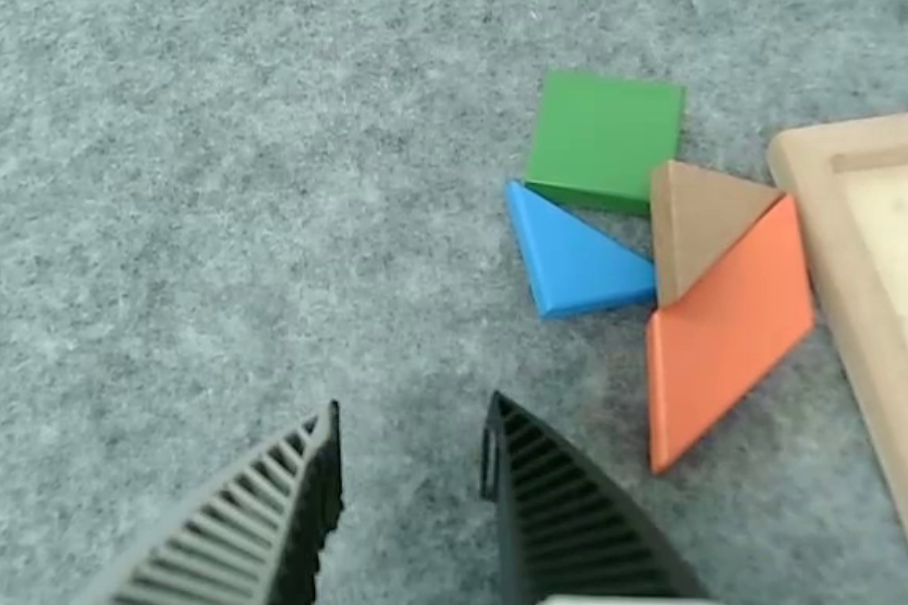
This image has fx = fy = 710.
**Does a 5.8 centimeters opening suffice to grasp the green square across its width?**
yes

